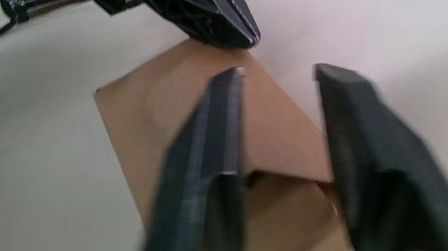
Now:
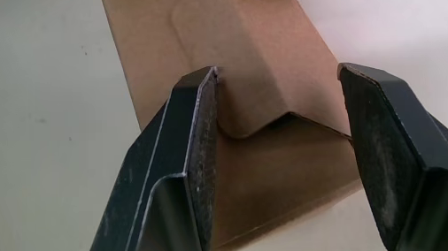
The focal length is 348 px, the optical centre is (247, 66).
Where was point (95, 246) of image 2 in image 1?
on the gripper
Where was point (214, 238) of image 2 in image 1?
on the gripper
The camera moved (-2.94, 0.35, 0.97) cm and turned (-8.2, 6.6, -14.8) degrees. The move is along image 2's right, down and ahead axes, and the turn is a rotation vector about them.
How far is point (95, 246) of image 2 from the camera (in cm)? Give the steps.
Same point in image 1: it moves with the camera, so can't triangulate
Depth ~ 5.3 cm
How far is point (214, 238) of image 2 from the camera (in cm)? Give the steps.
Same point in image 1: it moves with the camera, so can't triangulate
Depth ~ 8.3 cm
